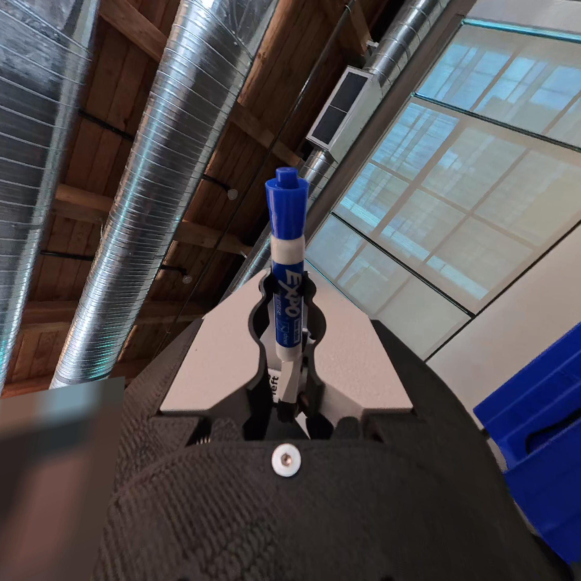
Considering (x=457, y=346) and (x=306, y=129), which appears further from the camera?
(x=306, y=129)

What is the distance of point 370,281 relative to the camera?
9.713ft

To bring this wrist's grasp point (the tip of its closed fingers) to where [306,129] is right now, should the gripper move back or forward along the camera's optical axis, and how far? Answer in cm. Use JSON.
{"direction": "forward", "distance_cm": 278.8}

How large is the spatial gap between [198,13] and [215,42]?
0.410 feet

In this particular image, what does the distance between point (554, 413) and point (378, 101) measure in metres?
2.827

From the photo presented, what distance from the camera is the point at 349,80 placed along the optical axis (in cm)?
219.2

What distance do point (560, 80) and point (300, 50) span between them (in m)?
2.300

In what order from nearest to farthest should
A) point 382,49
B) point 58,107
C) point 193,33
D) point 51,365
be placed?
point 58,107 → point 193,33 → point 382,49 → point 51,365

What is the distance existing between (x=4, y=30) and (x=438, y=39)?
3.518 metres

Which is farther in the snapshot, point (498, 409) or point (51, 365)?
point (51, 365)

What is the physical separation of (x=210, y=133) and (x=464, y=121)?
8.373 ft

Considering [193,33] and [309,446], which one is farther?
[193,33]

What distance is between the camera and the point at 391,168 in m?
2.879

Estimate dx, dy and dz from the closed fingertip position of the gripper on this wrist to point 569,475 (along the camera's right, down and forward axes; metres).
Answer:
(0.250, 0.178, 0.064)

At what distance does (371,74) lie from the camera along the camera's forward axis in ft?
6.837

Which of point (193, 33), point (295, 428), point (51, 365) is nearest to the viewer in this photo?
point (295, 428)

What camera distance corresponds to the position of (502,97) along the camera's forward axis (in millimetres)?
2324

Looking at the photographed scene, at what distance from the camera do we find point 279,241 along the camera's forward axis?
0.114 metres

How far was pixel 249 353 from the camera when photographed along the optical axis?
79 mm

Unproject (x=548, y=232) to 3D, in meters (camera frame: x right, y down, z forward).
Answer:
(2.229, -0.501, 2.106)

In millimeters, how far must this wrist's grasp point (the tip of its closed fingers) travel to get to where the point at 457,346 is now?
2816

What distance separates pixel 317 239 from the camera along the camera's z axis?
3.377 m

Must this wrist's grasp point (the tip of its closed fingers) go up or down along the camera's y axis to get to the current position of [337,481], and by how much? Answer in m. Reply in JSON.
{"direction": "down", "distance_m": 0.050}

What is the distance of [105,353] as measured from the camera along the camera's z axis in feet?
7.651

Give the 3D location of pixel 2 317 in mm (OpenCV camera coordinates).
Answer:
(-2001, 188, 1696)

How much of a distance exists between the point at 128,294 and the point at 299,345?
2.357 m

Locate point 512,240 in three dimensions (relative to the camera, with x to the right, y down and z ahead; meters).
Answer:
(2.039, -0.460, 2.240)
